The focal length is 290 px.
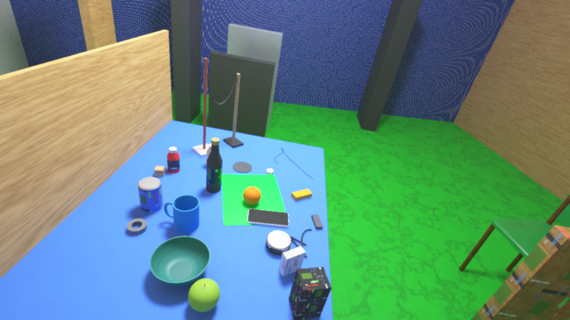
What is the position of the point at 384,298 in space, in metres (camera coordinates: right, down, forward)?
(0.585, 0.813, 1.701)

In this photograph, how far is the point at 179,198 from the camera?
973 millimetres

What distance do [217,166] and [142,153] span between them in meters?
0.454

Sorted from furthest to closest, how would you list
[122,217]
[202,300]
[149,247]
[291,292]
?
1. [122,217]
2. [149,247]
3. [291,292]
4. [202,300]

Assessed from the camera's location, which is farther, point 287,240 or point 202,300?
point 287,240

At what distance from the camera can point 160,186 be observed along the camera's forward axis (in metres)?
0.999

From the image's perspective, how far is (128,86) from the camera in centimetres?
115.6

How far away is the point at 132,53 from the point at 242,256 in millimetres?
891

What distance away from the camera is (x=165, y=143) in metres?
1.421

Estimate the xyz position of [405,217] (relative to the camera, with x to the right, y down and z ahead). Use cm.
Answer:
(99.0, 47.3, 237.9)

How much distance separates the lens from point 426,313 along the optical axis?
1657 mm

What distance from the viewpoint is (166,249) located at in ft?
2.831

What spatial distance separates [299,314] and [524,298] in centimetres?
117.9

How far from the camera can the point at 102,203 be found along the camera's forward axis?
102.4cm

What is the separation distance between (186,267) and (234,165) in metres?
0.578

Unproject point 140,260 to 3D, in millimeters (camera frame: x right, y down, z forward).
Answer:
(-429, 297, 858)

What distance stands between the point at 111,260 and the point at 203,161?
58.9 centimetres

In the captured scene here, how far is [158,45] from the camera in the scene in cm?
133.2

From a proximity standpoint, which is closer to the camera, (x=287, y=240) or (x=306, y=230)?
(x=287, y=240)

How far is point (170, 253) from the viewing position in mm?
871

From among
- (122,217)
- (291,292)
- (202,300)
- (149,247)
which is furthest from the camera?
(122,217)

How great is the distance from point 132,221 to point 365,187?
2111 millimetres

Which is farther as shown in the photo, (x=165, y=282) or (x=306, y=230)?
(x=306, y=230)
